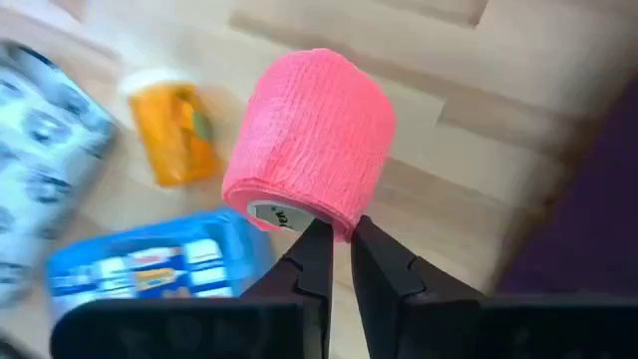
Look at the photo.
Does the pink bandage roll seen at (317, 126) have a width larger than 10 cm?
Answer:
No.
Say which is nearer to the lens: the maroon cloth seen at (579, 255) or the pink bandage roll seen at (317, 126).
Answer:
pink bandage roll
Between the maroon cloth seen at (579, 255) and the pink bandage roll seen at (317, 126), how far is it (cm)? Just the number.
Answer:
14.5
